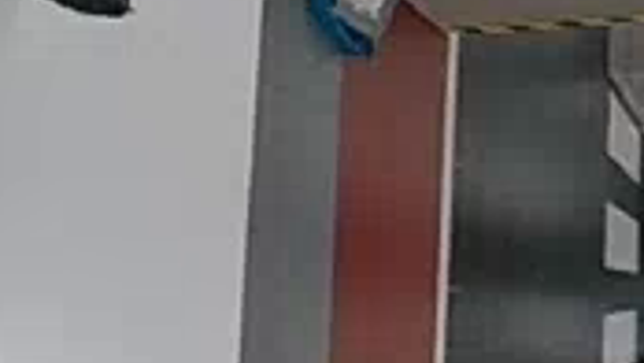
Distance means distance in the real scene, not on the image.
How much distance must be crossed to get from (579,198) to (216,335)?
17.260 feet

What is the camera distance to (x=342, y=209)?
2.392 meters

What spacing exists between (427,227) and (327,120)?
853mm

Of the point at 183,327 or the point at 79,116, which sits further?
the point at 183,327

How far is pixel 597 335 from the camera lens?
6.136 meters

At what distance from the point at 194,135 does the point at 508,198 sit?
356.4 centimetres

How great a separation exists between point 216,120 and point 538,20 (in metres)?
2.482

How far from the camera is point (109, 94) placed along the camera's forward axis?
46.0 centimetres

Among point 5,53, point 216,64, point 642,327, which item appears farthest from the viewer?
point 642,327

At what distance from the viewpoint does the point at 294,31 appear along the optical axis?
7.067 ft

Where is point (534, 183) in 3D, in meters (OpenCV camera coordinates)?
(1.205, 0.010, 4.428)

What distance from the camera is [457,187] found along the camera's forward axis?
3.277m

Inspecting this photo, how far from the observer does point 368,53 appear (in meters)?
2.341

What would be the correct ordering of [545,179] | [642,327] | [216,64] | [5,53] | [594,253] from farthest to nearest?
1. [642,327]
2. [594,253]
3. [545,179]
4. [216,64]
5. [5,53]

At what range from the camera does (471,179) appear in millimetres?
3474

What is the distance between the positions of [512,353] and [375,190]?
183.7 cm

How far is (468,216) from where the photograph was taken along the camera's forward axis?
340.2 centimetres

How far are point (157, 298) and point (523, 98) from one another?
3.947 meters

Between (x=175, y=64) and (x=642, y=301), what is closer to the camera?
(x=175, y=64)

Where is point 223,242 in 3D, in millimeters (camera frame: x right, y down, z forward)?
(-62, 41, 545)

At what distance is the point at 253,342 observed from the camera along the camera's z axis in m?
1.982

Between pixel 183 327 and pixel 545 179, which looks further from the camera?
pixel 545 179

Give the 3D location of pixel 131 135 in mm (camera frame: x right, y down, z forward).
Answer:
(-104, -25, 474)
